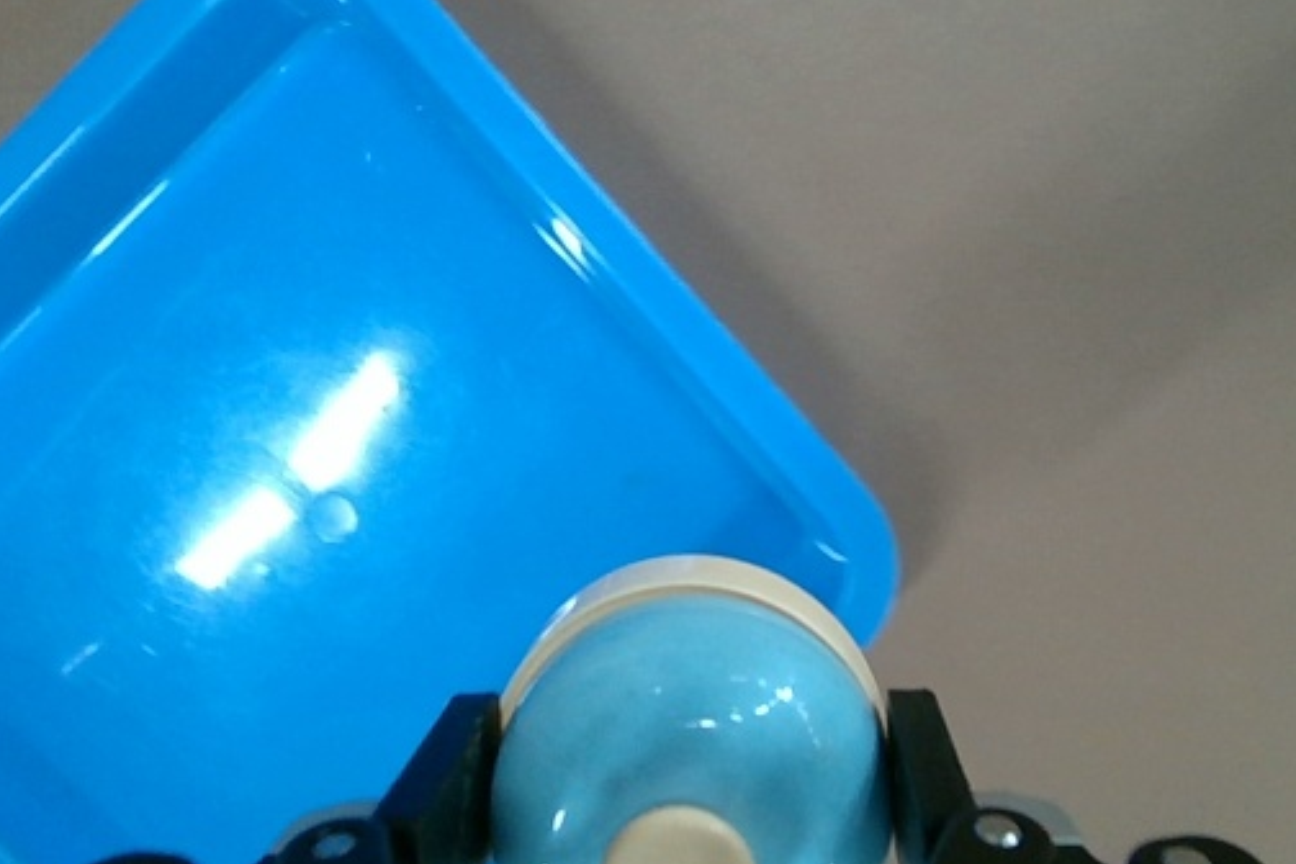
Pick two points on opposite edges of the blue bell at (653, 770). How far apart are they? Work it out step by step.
Real span ≈ 5.5 cm
Endpoints: (495, 770), (885, 770)
Span in the image = 885 − 495 = 390 px
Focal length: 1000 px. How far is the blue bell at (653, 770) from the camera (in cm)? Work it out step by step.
Distance = focal length × real span / span in the image = 1000 × 5.5 / 390 = 14.1 cm
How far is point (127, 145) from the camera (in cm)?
27.5
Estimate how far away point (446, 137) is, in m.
0.292
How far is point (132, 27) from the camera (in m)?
0.257
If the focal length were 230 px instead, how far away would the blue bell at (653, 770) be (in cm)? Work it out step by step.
Distance = focal length × real span / span in the image = 230 × 5.5 / 390 = 3.2 cm
